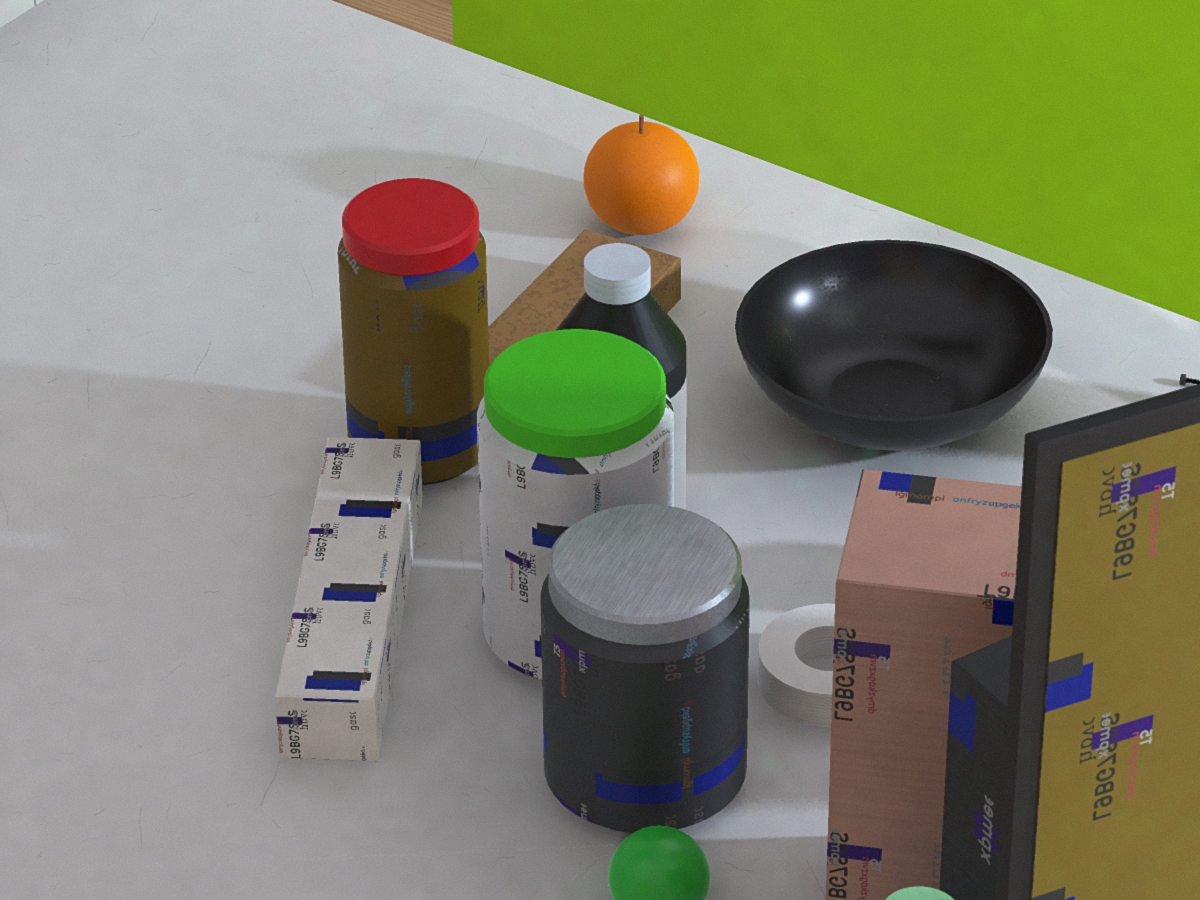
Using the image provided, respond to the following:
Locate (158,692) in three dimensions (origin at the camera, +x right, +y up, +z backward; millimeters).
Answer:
(-198, -109, -1898)

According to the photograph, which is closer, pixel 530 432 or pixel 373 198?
pixel 530 432

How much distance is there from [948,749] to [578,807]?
0.242m

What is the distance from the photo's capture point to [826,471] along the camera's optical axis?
2.026 meters

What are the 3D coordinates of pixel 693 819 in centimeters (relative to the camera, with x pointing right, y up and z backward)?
(4.0, -15.8, -181.2)

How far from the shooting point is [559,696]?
1.790 metres

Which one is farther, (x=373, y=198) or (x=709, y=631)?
(x=373, y=198)

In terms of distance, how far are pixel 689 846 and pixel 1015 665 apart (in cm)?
43.7

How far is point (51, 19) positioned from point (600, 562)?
2.389 feet

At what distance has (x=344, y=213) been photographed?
6.442ft

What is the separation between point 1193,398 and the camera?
1.301 m

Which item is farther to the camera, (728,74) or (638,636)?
(728,74)

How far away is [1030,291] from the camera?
2068 mm

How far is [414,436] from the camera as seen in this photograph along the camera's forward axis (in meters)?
1.995

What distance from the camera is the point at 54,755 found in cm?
186.4

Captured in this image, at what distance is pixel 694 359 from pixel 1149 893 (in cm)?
72.1

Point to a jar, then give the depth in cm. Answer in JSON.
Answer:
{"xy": [645, 668], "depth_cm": 175.6}

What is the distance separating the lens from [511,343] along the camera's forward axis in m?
2.068
